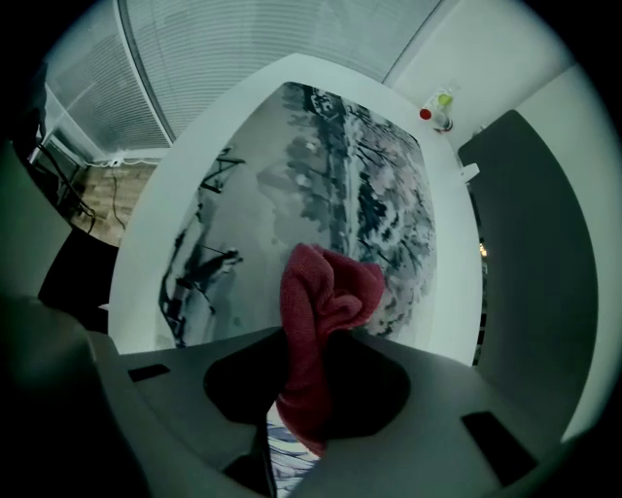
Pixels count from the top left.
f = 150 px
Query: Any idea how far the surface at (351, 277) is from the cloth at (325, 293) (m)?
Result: 0.024 m.
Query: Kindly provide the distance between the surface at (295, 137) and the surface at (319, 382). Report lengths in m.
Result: 0.241 m.
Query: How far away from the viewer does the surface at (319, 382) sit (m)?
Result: 0.080 m.
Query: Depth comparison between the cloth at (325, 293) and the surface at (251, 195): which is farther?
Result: The surface at (251, 195).
